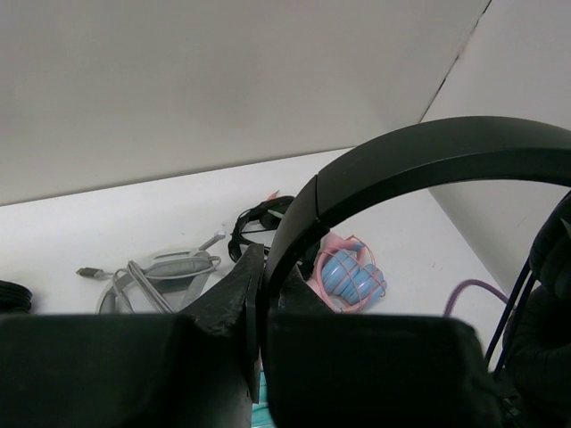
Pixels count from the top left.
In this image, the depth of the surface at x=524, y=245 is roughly 74.1 centimeters.
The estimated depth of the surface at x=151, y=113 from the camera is 60.4 centimeters.
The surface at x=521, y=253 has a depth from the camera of 75.1 centimeters.
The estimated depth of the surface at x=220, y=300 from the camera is 8.9 centimeters.
